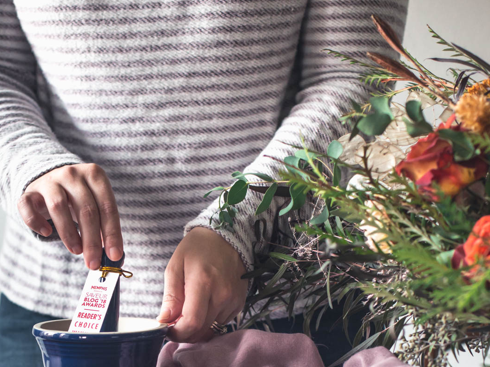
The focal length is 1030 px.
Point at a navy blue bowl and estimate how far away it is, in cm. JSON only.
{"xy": [101, 354], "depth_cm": 100.9}
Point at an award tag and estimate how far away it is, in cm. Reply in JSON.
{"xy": [94, 302], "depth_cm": 106.9}
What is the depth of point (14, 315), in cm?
156.5
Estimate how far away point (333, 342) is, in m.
1.370
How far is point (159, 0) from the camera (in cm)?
140.0
